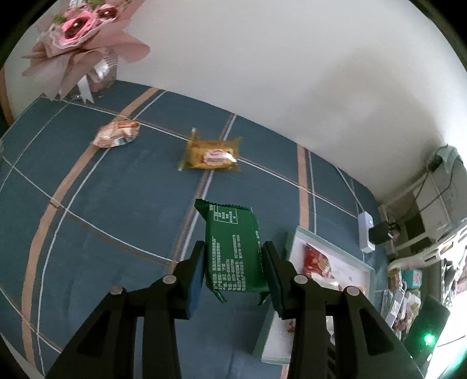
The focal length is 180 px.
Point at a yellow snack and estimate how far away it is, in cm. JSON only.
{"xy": [211, 154], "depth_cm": 28.3}
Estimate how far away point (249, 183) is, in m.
0.341
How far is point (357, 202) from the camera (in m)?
0.479
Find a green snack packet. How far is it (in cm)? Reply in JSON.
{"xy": [233, 247], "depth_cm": 11.0}
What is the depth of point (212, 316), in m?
0.209
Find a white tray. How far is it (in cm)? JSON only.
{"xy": [335, 251], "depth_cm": 32.0}
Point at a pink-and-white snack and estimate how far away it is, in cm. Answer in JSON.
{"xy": [116, 134], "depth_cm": 24.7}
